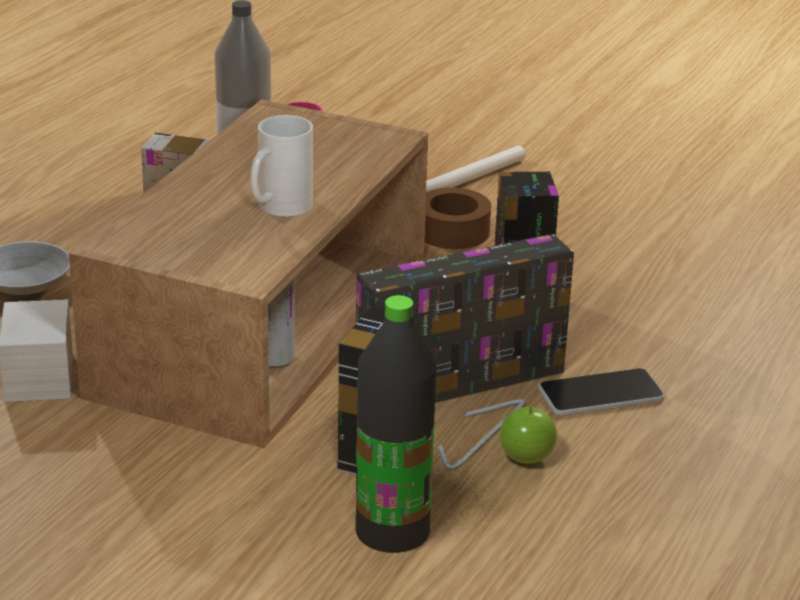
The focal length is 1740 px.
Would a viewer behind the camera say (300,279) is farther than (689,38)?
No

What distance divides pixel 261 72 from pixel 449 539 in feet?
3.132

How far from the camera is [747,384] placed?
2.352 meters

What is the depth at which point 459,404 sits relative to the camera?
7.520 ft

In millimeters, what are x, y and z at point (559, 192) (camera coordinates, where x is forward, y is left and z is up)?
(2840, -260, 175)

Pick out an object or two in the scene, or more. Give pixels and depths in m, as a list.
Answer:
- mug (284,166): 2.237 m
- phone (600,391): 2.312 m

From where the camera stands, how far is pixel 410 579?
6.491ft

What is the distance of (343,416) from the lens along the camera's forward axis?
6.935ft

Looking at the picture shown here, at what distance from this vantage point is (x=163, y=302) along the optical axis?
84.57 inches

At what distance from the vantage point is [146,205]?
2.290 meters

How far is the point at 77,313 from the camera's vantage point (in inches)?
87.15

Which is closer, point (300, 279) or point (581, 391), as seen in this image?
point (581, 391)

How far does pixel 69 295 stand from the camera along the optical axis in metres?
2.513

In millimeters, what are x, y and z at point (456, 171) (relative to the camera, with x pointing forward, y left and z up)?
(2840, -92, 210)

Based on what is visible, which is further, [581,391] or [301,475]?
[581,391]

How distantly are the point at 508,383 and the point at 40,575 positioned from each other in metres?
0.690

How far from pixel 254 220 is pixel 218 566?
490 millimetres

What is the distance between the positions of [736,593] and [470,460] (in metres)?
0.384
